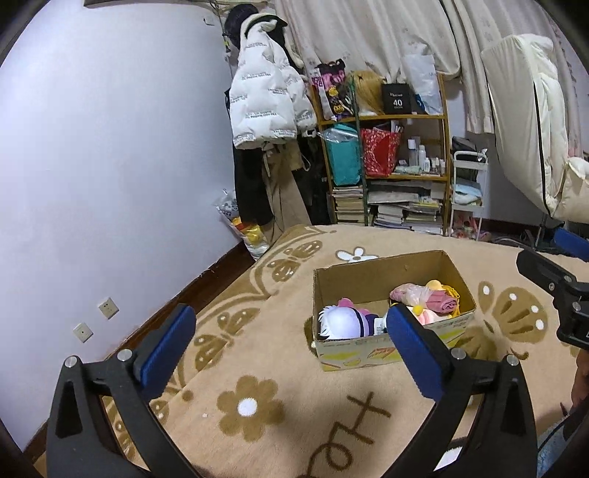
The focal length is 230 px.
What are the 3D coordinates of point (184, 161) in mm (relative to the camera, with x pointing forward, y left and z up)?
(1096, 590, 433)

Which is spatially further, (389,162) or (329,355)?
(389,162)

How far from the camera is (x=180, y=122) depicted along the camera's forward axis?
40.37 inches

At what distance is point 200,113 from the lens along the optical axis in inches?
43.83

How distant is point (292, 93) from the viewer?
920 mm

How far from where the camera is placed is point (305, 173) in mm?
1320

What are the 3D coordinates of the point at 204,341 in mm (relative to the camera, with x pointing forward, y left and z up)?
(428, 187, -218)

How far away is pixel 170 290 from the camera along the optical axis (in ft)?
3.729

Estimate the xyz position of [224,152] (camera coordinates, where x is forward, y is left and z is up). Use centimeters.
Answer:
(129.2, 42.0, 54.4)

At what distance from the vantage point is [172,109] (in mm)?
972

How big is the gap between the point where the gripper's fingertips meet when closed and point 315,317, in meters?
0.195

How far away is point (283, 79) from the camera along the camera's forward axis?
889mm

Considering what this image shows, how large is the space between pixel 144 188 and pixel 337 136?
1.012 metres

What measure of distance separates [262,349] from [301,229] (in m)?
0.486

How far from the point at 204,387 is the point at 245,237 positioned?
1.097 meters

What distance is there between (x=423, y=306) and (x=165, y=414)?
464 mm

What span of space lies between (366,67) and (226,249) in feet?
4.720

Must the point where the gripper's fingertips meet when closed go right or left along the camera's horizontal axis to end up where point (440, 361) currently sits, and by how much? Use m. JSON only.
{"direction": "right", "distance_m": 0.053}

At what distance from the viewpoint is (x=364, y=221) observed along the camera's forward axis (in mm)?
1160

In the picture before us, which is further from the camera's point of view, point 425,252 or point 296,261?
point 296,261

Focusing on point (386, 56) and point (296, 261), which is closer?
point (296, 261)

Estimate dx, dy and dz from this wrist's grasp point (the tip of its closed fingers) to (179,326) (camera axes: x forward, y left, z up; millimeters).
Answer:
(-46, 48, -2)

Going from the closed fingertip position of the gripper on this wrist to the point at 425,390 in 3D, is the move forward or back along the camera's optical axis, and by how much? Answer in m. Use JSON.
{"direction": "back", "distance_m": 0.070}

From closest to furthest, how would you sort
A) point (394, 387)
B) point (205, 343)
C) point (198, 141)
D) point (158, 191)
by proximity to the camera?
1. point (394, 387)
2. point (205, 343)
3. point (158, 191)
4. point (198, 141)

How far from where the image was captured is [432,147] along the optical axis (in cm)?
107.0

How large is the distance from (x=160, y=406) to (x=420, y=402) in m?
0.449

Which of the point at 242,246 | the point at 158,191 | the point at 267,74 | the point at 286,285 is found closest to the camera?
the point at 286,285
